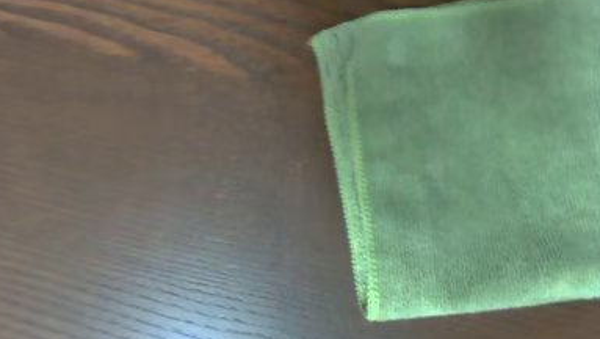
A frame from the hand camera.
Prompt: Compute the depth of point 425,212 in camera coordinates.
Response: 23.7 cm.

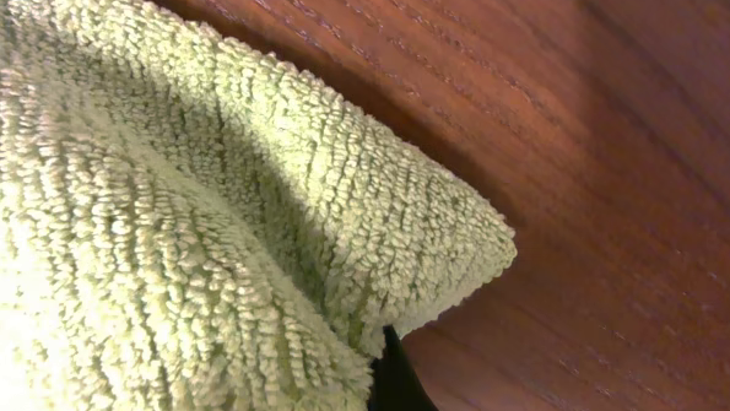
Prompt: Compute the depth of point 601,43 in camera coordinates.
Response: 9.1 cm.

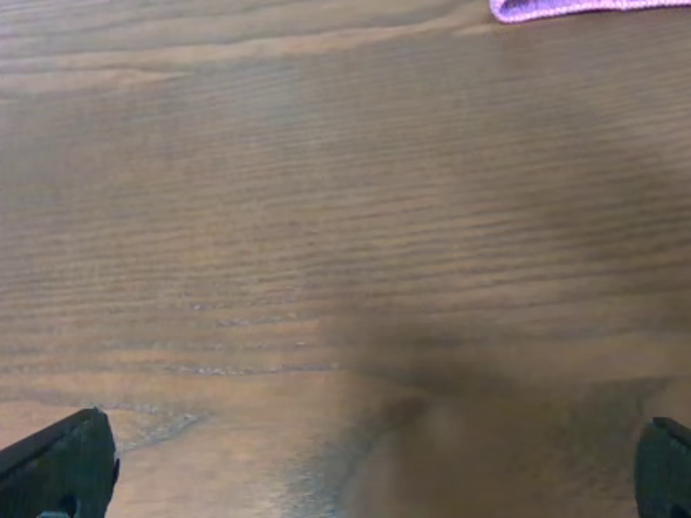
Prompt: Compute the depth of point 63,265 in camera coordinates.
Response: 23.7 cm.

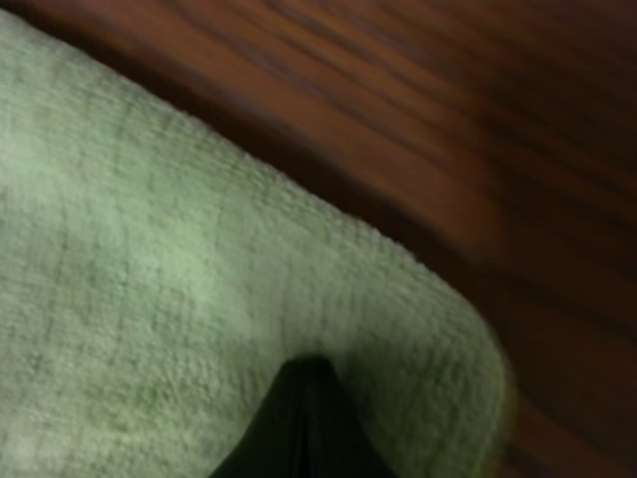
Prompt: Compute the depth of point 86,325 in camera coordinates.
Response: 9.4 cm.

